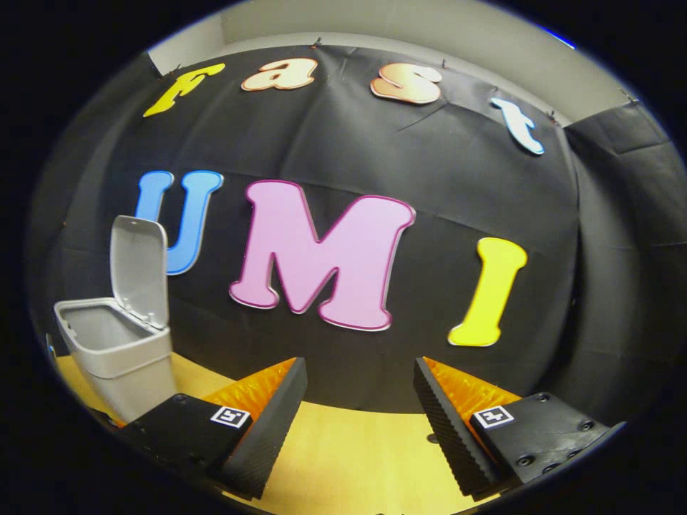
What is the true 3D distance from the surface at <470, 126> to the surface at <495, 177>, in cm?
About 18.6 centimeters, straight-line.
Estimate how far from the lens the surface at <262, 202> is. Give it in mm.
The depth is 466 millimeters.
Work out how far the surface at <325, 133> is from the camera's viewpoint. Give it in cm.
The depth is 46.9 centimeters.
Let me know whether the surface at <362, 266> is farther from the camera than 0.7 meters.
no
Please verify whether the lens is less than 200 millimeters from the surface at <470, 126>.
no
